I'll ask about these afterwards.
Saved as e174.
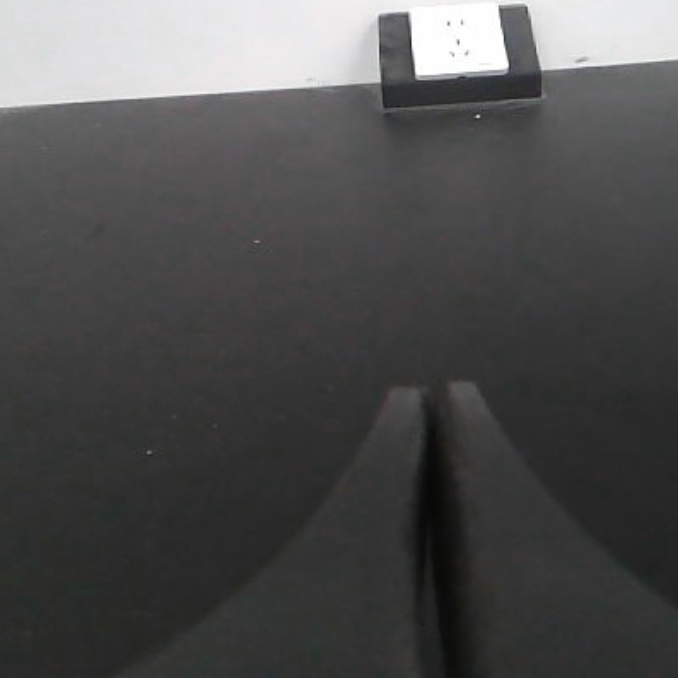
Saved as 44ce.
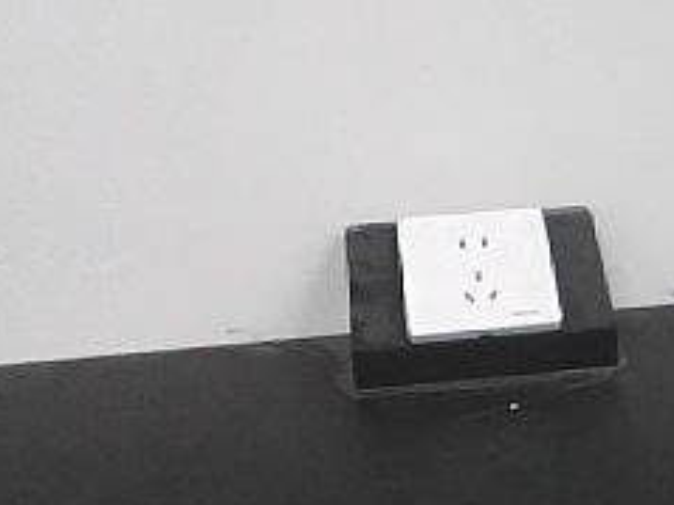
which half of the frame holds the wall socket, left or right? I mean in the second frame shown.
right
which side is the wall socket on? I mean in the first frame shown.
right
